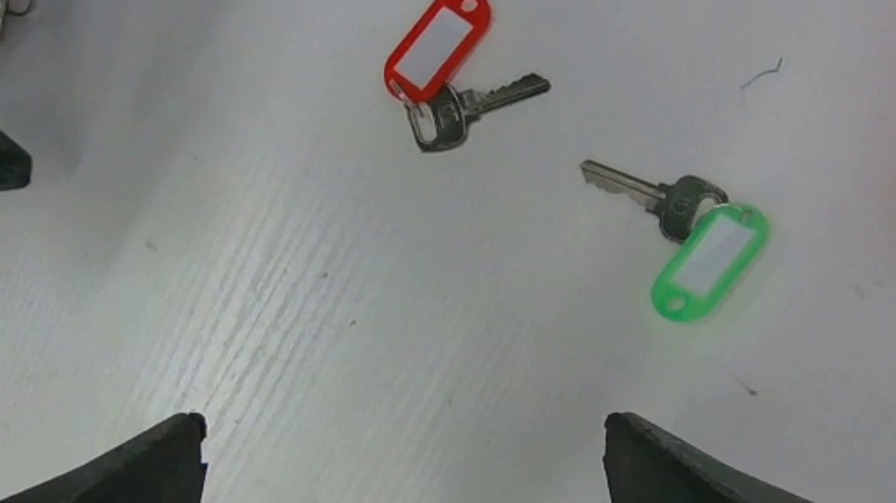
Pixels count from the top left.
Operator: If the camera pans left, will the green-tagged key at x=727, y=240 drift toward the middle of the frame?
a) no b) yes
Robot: a
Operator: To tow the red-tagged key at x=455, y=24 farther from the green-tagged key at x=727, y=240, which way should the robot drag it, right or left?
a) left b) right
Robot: a
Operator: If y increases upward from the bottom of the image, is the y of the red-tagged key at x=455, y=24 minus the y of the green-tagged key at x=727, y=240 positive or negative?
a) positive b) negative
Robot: a
